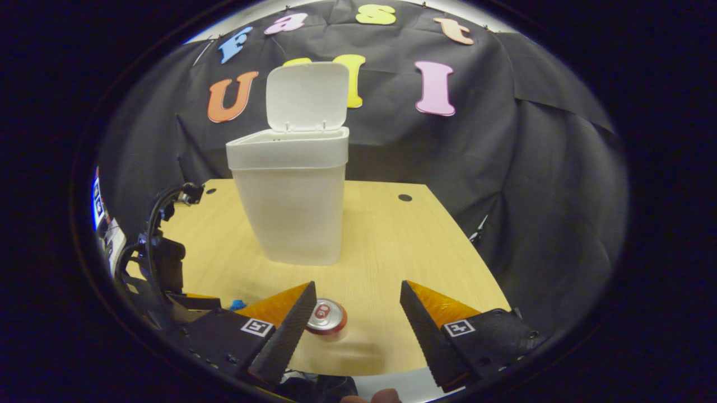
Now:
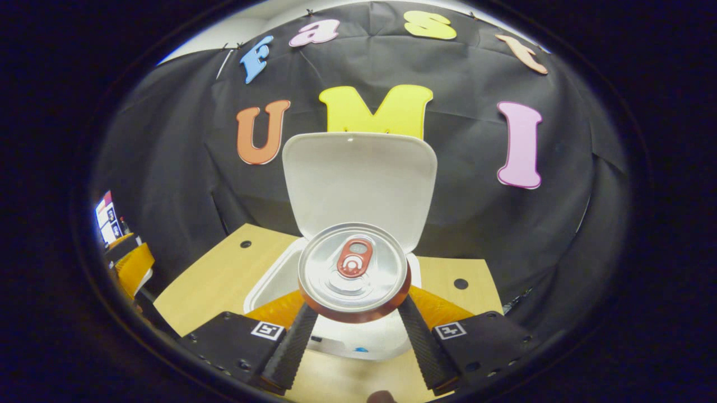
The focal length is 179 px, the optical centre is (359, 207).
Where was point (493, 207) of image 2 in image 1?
[418, 132]
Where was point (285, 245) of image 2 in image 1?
hidden
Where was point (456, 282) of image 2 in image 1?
[400, 196]
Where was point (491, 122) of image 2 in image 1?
[409, 74]
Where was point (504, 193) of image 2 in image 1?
[425, 120]
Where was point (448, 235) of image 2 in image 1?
[387, 160]
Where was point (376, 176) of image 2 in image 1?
[318, 81]
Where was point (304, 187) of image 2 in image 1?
[277, 93]
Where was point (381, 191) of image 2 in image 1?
[321, 89]
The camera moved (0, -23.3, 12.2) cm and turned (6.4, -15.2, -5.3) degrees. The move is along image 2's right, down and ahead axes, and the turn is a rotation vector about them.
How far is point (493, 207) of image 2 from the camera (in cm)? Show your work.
In image 1: (418, 132)
Lens distortion: too large to triangulate
Depth by eye ≈ 43.2 cm
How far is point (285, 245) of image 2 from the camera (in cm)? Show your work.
In image 1: hidden, so can't triangulate
Depth by eye ≈ 65.3 cm
